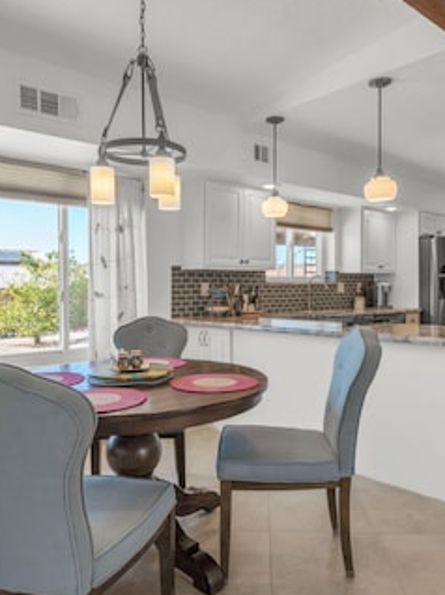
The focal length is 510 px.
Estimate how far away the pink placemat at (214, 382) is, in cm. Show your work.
Edges: (170, 383), (258, 383)
Real span ≈ 36.4 cm
Span in the image = 258 - 170 = 88 px
Distance from the camera = focal length * real span / span in the image = 510 * 36.4 / 88 = 211.0 cm
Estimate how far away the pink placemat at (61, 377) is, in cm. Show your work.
Edges: (39, 376), (84, 377)
Real span ≈ 19.6 cm
Span in the image = sqrt((84 - 39)^2 + (377 - 376)^2) = 45 px
Distance from the camera = focal length * real span / span in the image = 510 * 19.6 / 45 = 222.1 cm
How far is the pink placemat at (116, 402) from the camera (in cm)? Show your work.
Edges: (88, 400), (147, 397)
Real span ≈ 21.2 cm
Span in the image = sqrt((147 - 88)^2 + (400 - 397)^2) = 59 px
Distance from the camera = focal length * real span / span in the image = 510 * 21.2 / 59 = 183.3 cm
